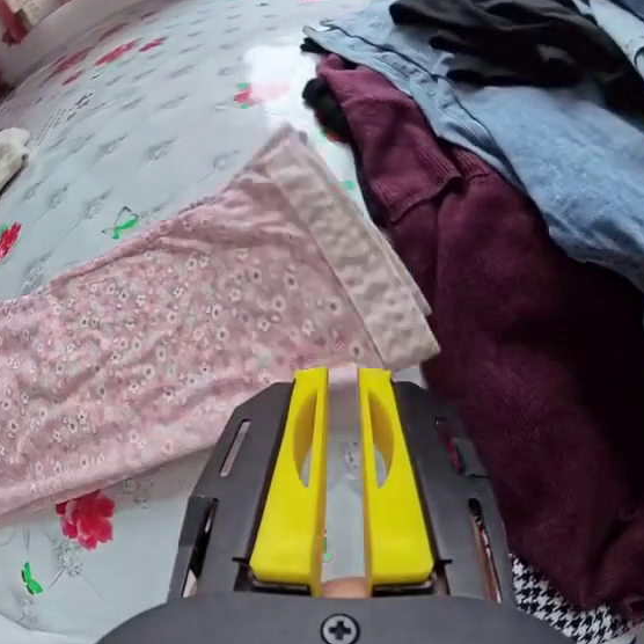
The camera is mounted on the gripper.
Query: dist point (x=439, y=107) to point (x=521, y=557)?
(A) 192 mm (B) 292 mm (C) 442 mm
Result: C
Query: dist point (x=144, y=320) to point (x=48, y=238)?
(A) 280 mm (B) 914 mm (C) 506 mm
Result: A
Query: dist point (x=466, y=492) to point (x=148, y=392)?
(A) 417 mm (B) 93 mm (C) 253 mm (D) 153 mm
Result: C
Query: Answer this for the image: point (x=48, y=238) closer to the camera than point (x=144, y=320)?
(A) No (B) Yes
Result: A
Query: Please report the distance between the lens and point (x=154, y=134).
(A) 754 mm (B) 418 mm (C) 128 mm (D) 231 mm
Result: B
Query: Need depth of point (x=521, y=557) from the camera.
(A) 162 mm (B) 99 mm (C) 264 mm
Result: A
